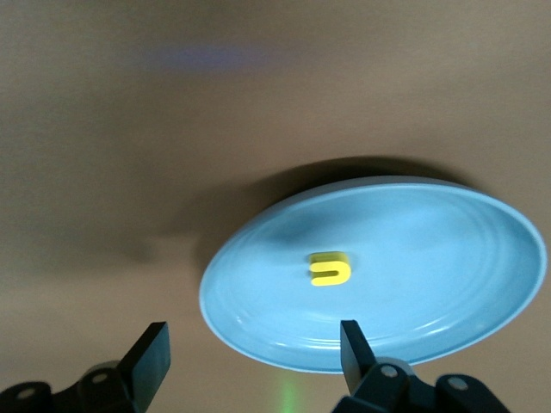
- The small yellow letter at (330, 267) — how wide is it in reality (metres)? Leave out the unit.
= 0.023
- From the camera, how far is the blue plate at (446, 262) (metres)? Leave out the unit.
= 0.206
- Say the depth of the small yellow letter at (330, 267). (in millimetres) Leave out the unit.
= 196
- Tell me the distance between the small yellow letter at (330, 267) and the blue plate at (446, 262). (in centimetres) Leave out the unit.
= 7.4
